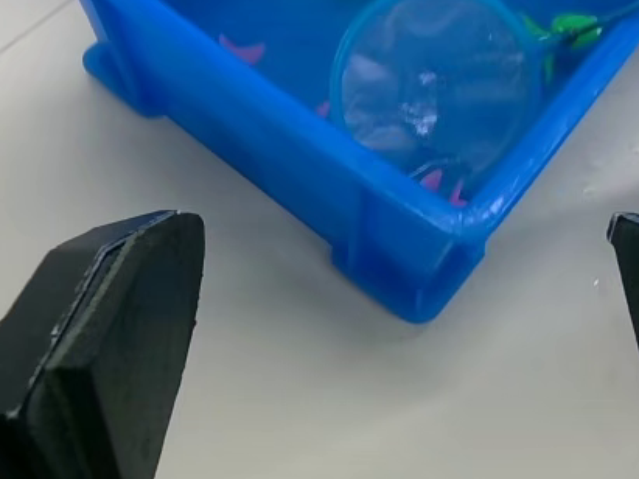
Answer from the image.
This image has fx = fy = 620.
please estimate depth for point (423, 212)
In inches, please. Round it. Its depth is about 6 inches.
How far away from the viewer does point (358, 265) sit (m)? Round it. Its depth is about 0.23 meters.
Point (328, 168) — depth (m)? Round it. Somewhere near 0.18 meters.
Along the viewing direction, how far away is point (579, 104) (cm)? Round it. I'd estimate 18 centimeters.
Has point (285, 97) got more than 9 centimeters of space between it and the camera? Yep.
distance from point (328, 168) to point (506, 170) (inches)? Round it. Approximately 2 inches.
